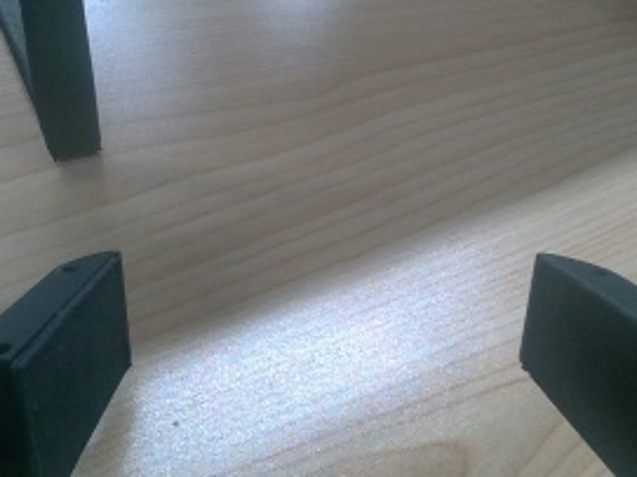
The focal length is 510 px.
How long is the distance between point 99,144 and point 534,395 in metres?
0.137

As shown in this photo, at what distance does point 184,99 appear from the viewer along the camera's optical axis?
0.569 ft

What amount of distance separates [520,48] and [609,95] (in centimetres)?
4.5

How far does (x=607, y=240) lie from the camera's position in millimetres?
174

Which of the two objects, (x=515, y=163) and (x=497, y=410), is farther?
(x=515, y=163)

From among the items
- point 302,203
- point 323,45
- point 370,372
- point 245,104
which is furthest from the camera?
point 323,45

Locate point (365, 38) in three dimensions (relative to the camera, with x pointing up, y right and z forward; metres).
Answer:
(0.086, 0.020, 0.223)

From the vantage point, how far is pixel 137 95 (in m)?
0.170

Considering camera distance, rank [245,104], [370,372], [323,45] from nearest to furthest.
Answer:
[370,372]
[245,104]
[323,45]

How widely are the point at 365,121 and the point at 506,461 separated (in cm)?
11.9

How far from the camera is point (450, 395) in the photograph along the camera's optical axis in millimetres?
126

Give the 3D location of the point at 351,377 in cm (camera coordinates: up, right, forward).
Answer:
(-3.3, 0.8, 12.3)

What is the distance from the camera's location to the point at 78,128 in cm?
13.6

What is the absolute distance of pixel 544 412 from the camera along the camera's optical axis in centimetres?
12.8

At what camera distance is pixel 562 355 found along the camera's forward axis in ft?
0.294

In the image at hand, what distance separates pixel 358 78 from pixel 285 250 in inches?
3.67

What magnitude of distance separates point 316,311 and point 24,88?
0.121 meters

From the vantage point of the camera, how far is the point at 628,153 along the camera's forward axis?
209 mm

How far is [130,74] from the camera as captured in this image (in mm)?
176

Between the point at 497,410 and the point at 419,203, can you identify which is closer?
the point at 497,410

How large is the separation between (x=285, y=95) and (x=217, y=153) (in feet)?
0.138

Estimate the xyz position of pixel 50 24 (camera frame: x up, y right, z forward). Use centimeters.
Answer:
(4.8, -6.0, 11.0)

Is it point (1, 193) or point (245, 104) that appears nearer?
point (1, 193)
